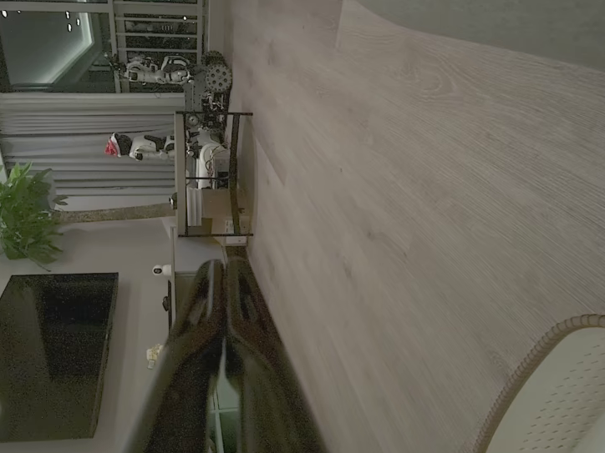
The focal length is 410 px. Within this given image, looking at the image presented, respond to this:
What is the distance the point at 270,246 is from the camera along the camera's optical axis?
7.299ft

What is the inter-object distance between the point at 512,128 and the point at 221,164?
8.687 ft

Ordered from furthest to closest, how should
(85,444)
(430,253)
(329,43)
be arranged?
(85,444)
(329,43)
(430,253)

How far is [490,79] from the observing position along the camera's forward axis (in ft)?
2.32

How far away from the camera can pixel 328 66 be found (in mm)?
1332

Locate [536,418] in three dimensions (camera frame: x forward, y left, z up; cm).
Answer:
(50.6, -24.5, -20.4)

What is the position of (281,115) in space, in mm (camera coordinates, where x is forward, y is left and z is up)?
(1899, 95, 500)

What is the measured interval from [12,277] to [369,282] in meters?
2.81

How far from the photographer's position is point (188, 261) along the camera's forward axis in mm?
2520

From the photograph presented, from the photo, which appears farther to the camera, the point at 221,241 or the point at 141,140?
the point at 141,140

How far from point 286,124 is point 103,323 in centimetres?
168.8

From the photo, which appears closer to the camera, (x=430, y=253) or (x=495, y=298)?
(x=495, y=298)

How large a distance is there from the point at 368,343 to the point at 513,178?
0.64 meters

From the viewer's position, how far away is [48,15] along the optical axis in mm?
3477

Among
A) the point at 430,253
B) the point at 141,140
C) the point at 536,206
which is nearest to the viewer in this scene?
the point at 536,206

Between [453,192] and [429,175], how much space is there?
0.07 meters

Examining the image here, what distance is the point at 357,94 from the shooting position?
1165mm

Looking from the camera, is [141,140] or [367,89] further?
[141,140]

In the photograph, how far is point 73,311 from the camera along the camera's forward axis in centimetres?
252.4

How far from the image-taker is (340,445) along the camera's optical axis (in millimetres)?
1429

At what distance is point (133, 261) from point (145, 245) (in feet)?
0.66

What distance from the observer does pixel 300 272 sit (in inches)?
69.24

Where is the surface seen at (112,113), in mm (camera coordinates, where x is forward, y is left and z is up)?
(3699, 1785, 1065)
